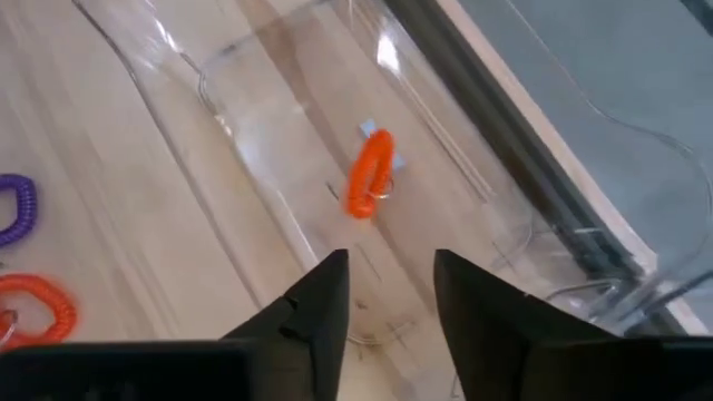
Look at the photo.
Based on the photo, the length of the orange keychain at pixel (370, 172) is estimated at 2.2in.
A gripper closing on the orange keychain at pixel (370, 172) needs an opening of about 1.1in.
The distance from the camera to the orange keychain at pixel (370, 172) is 8.9in.
